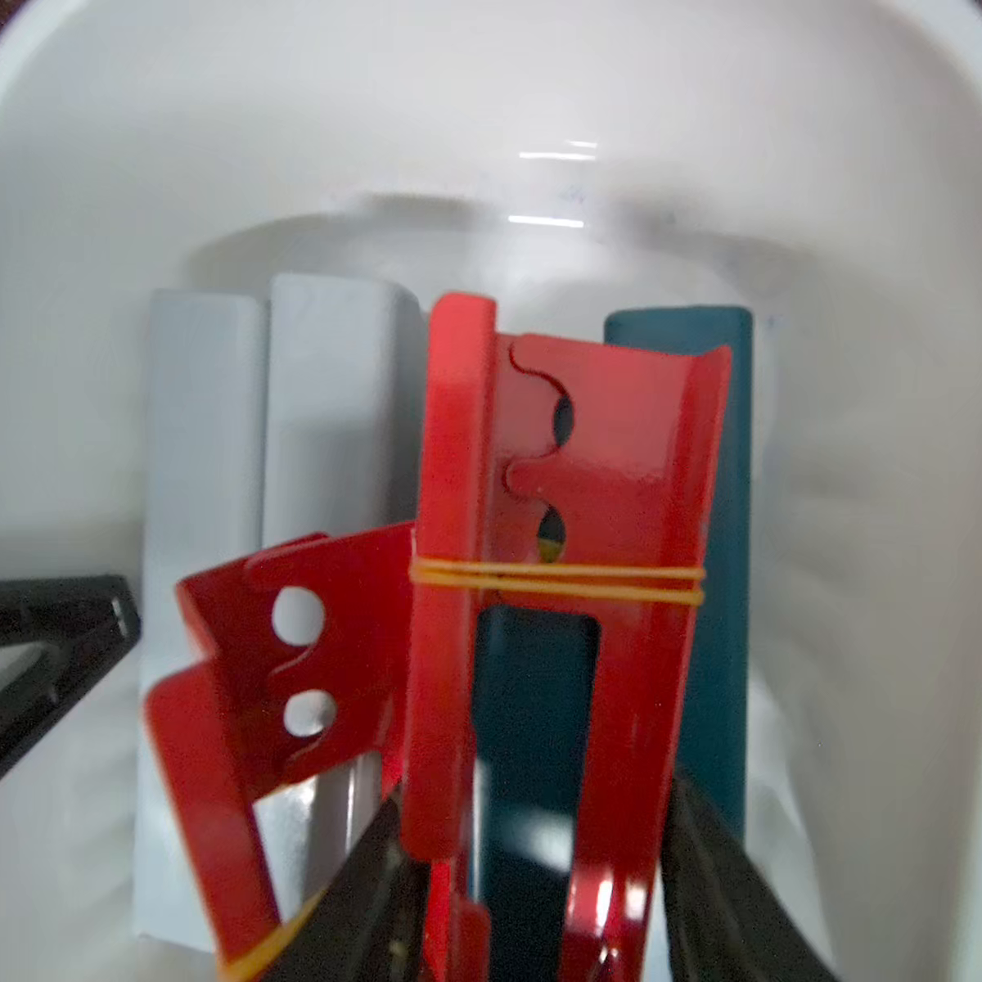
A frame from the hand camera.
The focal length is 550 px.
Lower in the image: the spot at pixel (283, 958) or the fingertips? The spot at pixel (283, 958)
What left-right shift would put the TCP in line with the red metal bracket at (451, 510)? Left 0.5 inches
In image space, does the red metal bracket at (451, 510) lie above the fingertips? Yes
